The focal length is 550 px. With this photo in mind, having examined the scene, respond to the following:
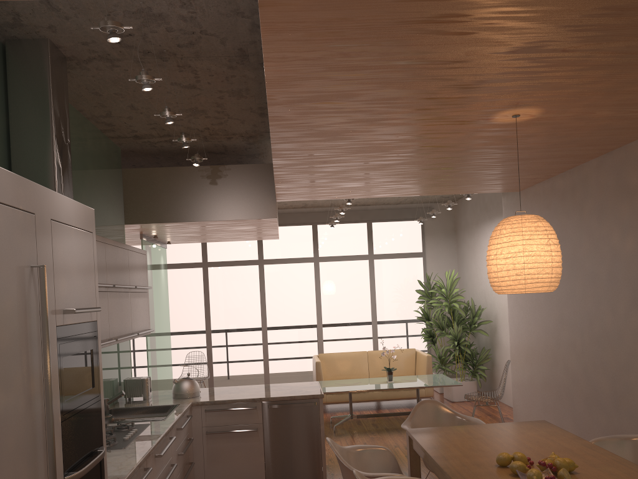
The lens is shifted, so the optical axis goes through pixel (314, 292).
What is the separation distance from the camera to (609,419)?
4.42 metres

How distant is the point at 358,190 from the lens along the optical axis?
532cm

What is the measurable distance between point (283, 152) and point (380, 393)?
5349 mm

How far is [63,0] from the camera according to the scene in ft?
9.33

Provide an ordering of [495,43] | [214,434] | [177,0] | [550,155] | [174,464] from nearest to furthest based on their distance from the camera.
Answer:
[495,43] → [177,0] → [174,464] → [550,155] → [214,434]

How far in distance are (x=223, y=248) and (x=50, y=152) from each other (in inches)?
269

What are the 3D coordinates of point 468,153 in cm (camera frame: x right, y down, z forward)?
(113, -103, 406)

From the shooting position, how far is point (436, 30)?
209cm

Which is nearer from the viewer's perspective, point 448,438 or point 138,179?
point 448,438

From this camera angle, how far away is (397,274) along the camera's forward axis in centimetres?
1024

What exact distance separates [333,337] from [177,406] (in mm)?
5609

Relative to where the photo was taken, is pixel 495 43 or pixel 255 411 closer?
pixel 495 43

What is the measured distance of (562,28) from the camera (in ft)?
6.96

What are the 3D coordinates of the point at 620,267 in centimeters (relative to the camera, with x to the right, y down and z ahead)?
(231, -19, 417)

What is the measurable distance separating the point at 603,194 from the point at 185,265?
734 cm

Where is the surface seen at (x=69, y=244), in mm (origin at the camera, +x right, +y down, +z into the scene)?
(-1035, -203, 2318)

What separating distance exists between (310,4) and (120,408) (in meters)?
3.96

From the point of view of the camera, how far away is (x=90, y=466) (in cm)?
232

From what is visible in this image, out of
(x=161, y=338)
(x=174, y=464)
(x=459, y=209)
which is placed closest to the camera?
(x=174, y=464)

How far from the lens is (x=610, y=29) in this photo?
215cm

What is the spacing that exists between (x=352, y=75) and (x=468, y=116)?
3.25 feet

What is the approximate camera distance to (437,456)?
329cm

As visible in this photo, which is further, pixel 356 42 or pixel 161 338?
pixel 161 338
